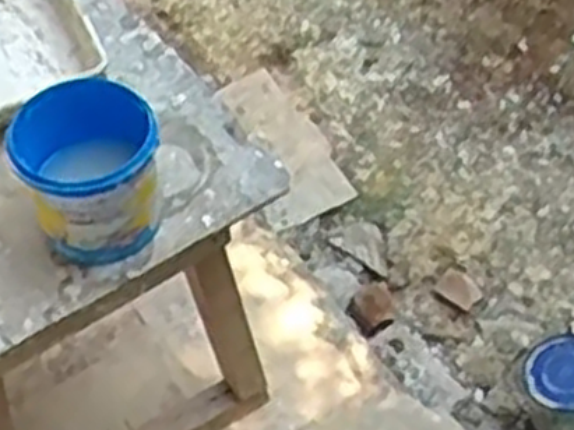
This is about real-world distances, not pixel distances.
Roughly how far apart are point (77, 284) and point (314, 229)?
0.933 m

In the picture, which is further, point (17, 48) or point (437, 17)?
point (437, 17)

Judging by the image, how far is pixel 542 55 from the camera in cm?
241.7

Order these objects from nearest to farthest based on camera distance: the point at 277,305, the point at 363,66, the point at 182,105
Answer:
the point at 182,105 → the point at 277,305 → the point at 363,66

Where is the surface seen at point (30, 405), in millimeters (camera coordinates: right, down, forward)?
(-412, 305, 1676)

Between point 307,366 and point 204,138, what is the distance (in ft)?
1.830

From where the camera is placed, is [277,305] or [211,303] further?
[277,305]

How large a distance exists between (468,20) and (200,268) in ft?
4.309

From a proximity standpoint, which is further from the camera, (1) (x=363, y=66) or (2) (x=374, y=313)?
(1) (x=363, y=66)

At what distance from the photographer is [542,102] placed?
2.315 meters

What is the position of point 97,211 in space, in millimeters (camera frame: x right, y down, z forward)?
(-213, -4, 1172)

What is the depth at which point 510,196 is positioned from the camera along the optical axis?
7.087ft

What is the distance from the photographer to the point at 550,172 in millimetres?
2191

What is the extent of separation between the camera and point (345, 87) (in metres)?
2.337

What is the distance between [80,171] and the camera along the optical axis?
1.166m

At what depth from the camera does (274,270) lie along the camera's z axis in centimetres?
188.8

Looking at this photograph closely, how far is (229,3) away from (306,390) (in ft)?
3.747

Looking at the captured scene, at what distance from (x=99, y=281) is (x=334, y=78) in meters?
1.230

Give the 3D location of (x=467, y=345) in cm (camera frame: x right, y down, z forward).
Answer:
(33.9, 24.6, 194.8)

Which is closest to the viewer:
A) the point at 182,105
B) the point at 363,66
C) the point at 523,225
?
the point at 182,105

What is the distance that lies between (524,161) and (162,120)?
3.467ft

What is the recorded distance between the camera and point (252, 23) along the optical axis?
2.507 meters

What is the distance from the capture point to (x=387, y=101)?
2.314m
